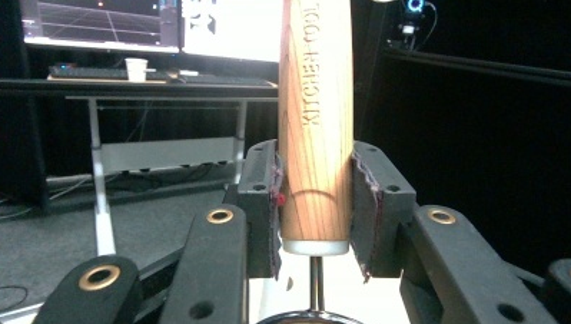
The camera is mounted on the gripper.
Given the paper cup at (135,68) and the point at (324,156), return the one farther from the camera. paper cup at (135,68)
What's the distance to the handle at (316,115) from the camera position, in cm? 9.6
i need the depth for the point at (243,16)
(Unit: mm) 1449
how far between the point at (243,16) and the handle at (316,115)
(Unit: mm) 1524
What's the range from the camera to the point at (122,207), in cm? 164.4
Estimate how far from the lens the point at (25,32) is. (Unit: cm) 121.6
